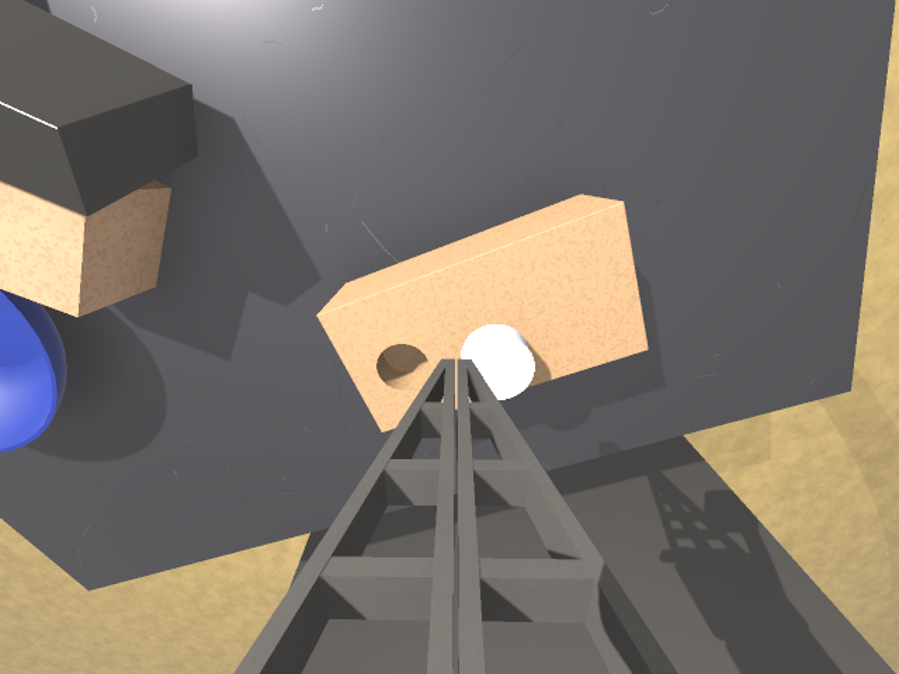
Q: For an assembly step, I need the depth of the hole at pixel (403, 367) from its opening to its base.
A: 0.9 inches
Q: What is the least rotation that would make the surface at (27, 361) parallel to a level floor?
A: 3 deg
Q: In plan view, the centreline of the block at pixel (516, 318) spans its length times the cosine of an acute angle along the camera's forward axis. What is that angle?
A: 70 deg
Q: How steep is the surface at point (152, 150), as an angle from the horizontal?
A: 90 deg
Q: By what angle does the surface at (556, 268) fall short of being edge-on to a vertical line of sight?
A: 90 deg
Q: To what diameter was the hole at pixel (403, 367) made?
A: 1.3 inches
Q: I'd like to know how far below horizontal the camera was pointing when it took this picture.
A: 66 deg
